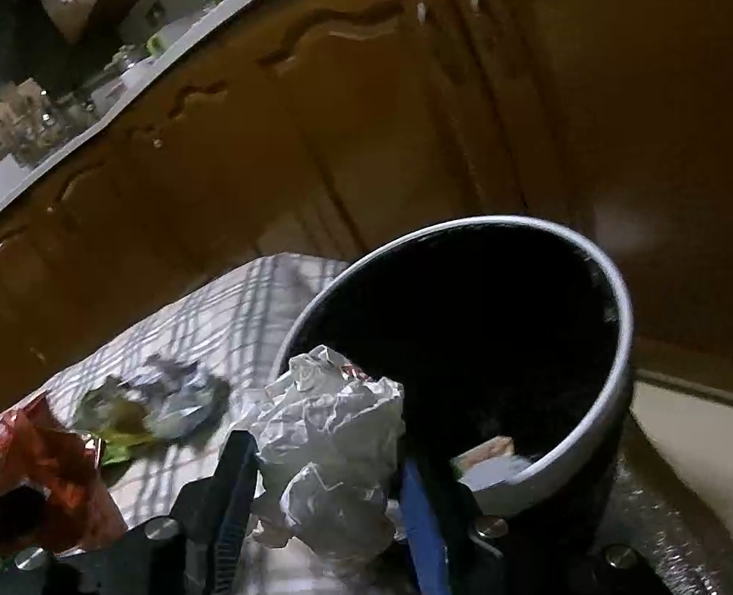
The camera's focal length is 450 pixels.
### Is it more than 300mm from the camera to the round bin at (623, 352)? True or false?
false

### Is it more than 600mm from the camera to point (122, 495)? True or false?
false

### Is it more than 60mm from the camera to the crumpled foil ball at (334, 447)? True or false?
true

### Is it more than 200mm from the camera to point (622, 101)? True or false?
true

### Is it more than 99mm from the camera to point (565, 467)? True or false?
true

### Is it more than 1000mm from the camera to point (381, 188)? True or false?
false

### Distance of point (377, 421) from the lens in mm?
105

### Would point (699, 373) be farther from the viewpoint than point (6, 275)? True or false?
false

